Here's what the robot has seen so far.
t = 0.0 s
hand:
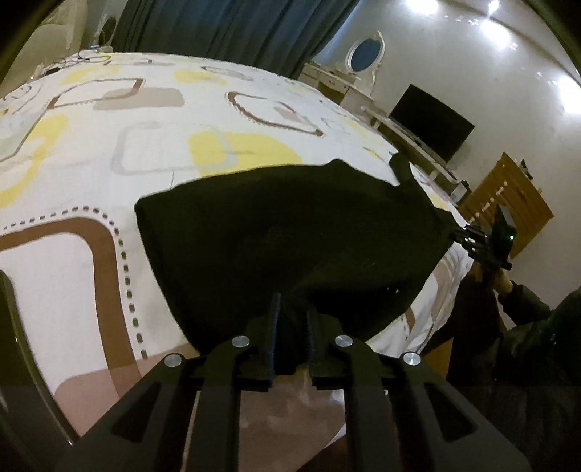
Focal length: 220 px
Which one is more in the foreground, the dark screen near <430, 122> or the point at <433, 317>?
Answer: It looks like the point at <433, 317> is nearer.
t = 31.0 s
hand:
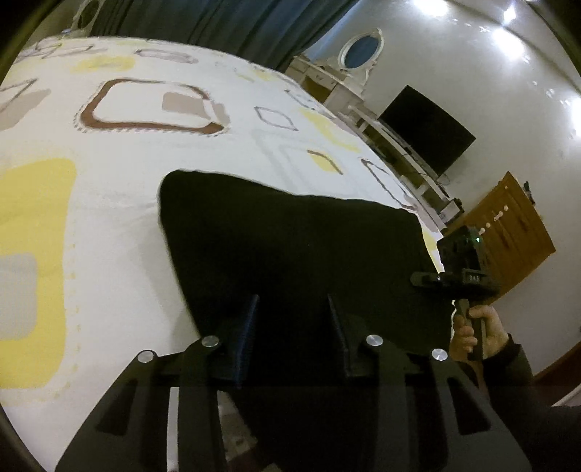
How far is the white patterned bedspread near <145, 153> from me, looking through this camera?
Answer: It's roughly 0.188 m from the lens.
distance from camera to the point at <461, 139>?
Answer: It's roughly 1.225 m from the lens.
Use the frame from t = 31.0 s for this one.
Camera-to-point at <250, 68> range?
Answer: Approximately 0.874 m.
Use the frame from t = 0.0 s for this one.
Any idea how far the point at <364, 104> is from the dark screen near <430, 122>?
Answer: Looks like 0.918 m.
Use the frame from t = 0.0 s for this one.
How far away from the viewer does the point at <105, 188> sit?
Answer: About 0.145 m from the camera.
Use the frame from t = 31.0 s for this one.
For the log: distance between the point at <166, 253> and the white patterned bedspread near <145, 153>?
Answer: Just about 0.131 m.
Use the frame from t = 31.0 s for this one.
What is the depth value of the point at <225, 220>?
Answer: The depth is 0.126 m.
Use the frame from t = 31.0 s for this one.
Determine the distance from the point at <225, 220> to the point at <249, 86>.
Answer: Approximately 0.670 m.
